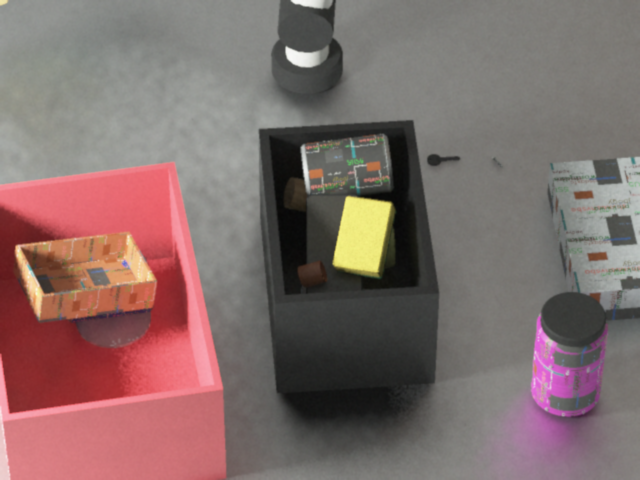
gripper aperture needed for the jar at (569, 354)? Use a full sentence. Width-wise, the jar at (569, 354) comes in at 0.08 metres.
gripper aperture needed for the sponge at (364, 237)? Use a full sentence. Width-wise, the sponge at (364, 237) comes in at 0.06 metres.
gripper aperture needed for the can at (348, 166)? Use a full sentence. Width-wise, the can at (348, 166) comes in at 0.07 metres.
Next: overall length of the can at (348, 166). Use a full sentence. The actual length of the can at (348, 166) is close to 0.11 metres.
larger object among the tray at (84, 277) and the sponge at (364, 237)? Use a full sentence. Comparing the real dimensions of the tray at (84, 277) and the sponge at (364, 237), the bigger is the tray.
